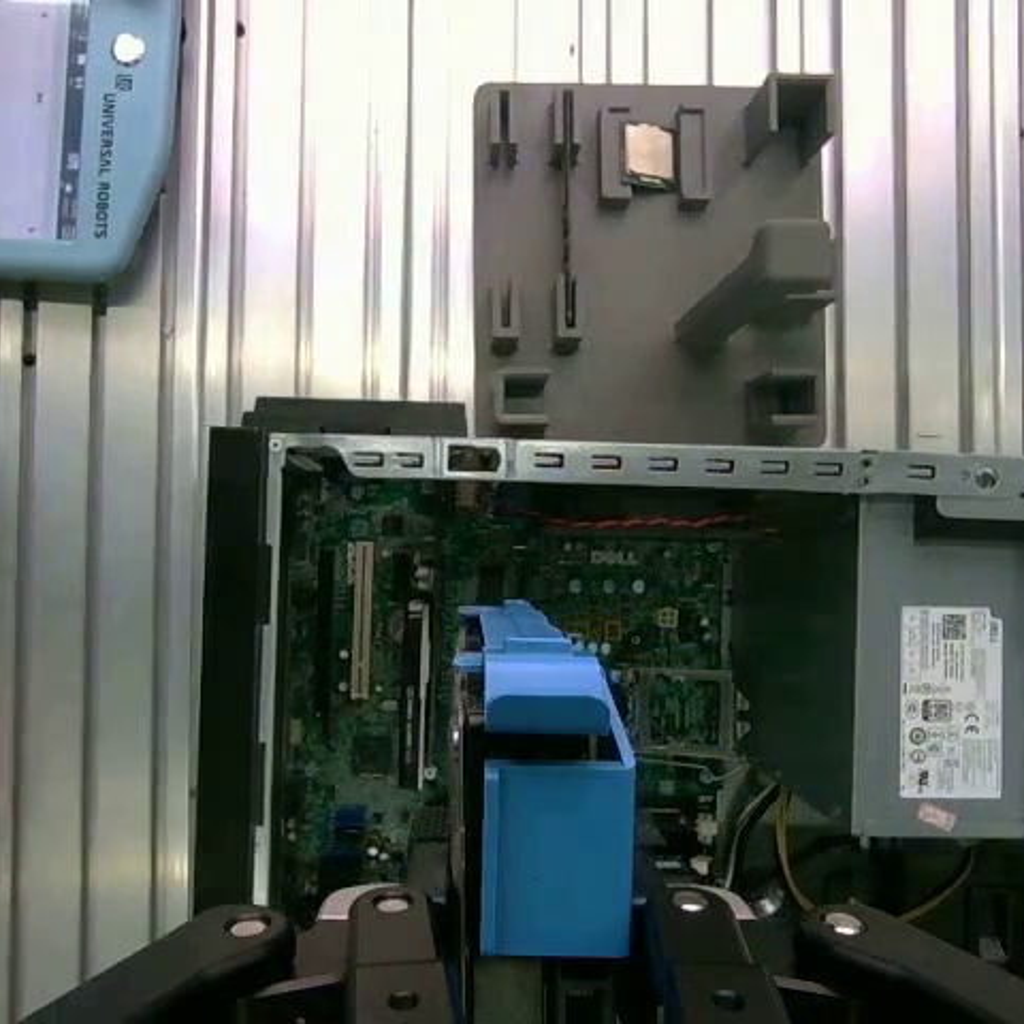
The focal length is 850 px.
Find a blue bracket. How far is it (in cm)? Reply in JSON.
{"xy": [557, 830], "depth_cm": 11.6}
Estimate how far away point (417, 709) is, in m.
0.405
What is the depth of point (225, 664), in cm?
31.6
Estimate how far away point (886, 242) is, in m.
0.513
